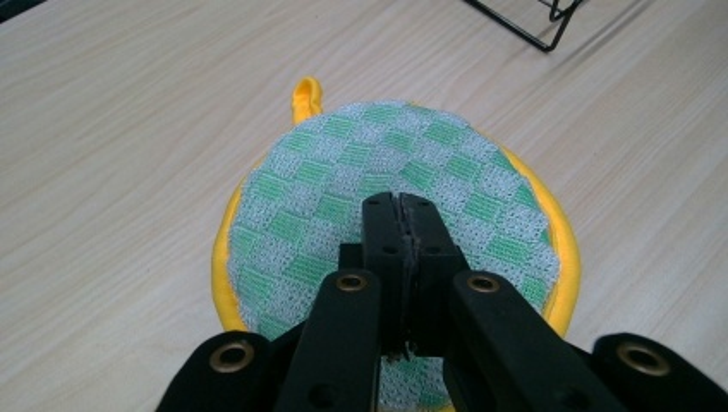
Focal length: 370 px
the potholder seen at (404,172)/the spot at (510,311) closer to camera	The spot at (510,311)
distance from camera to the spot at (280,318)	11.2 cm
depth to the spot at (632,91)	26.1 cm
